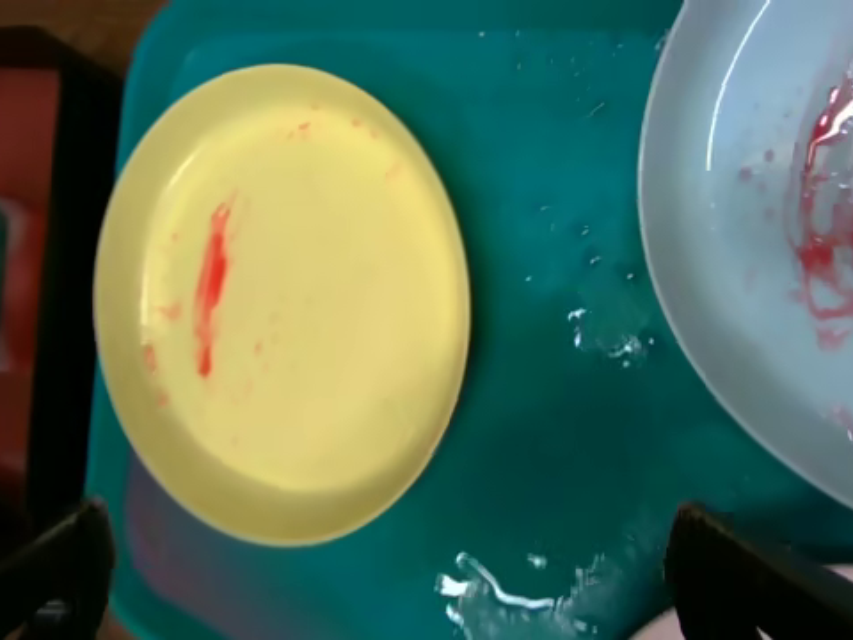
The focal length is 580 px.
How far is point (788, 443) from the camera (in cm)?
14.9
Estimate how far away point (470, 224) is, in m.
0.207
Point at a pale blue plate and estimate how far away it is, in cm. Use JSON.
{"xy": [820, 232], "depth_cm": 15.2}
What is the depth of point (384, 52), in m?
0.219
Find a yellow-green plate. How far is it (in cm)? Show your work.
Position in the image: (283, 304)
Edges: (282, 64), (282, 546)
Span in the image = 546 - 64 = 482 px
True span ≈ 18.6 cm
Distance from the camera = focal length * true span / span in the image = 580 * 18.6 / 482 = 22.4 cm
